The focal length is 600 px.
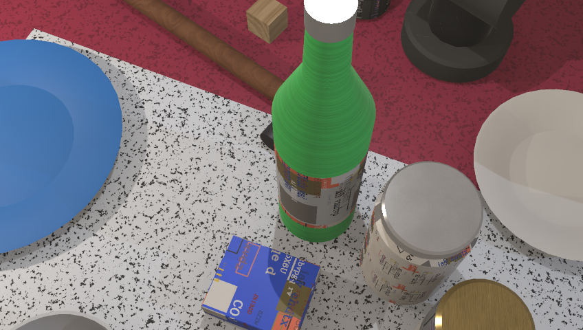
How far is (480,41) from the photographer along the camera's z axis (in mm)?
646

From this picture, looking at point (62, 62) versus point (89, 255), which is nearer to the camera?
point (89, 255)

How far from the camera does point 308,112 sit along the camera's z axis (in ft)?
1.31

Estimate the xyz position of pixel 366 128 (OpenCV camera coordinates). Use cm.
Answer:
(5.3, -2.5, 42.2)

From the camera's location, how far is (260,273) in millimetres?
546

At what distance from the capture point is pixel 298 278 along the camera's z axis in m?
0.54

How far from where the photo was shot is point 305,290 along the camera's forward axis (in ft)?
1.77

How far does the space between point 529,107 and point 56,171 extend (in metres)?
0.50

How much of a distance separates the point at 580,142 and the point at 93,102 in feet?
1.70

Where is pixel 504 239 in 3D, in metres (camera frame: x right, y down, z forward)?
(0.208, 0.073, 0.586)

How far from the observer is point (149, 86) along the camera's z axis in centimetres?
66.9

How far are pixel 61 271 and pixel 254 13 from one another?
13.39 inches

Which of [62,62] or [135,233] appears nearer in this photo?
[135,233]

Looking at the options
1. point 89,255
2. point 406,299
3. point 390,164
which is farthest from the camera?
point 390,164

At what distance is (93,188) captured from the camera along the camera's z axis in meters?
0.60

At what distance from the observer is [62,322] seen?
1.700 feet

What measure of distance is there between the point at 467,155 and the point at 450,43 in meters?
0.12

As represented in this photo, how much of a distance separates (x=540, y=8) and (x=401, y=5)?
0.539 ft

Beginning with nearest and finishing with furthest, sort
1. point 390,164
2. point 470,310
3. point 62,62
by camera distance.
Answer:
point 470,310 → point 390,164 → point 62,62

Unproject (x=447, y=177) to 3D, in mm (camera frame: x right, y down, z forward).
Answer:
(117, 9, 452)

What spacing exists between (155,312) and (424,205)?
0.904 feet

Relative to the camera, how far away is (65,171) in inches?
24.30

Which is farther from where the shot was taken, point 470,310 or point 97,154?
point 97,154
